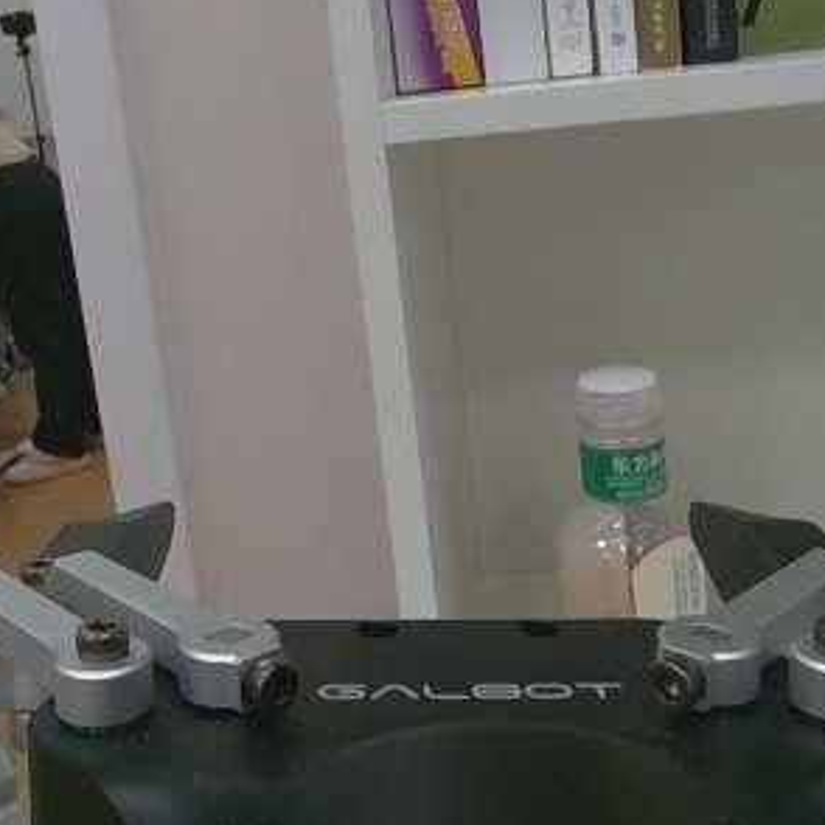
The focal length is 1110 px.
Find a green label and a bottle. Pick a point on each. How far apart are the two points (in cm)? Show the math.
Green label: pixel (618, 472), depth: about 52.1 cm
Bottle: pixel (632, 562), depth: about 51.6 cm
Difference in the image plane: about 4.2 cm
Depth difference = 52.1 - 51.6 = 0.5 cm
Straight-line distance = sqrt(difference in the image plane^2 + depth difference^2) = sqrt(4.2^2 + 0.5^2) = 4.2 cm
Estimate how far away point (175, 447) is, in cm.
79.8
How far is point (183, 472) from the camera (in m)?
0.808
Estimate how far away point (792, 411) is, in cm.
72.8
